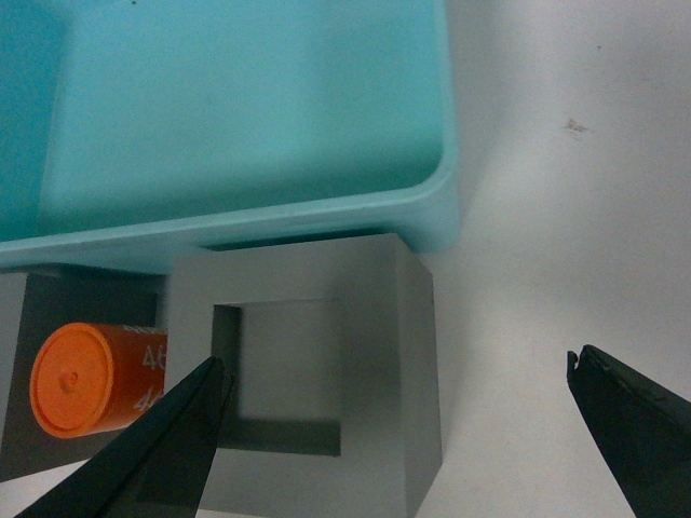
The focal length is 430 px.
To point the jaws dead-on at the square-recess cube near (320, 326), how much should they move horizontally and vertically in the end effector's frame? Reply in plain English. It's 1.7 cm to the left and 2.6 cm down.
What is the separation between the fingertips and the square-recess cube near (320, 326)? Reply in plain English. roughly 5.5 cm
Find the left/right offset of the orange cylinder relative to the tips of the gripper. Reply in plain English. From here, 10.8 cm to the left.
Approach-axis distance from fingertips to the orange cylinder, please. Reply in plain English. Looks like 5.0 cm.
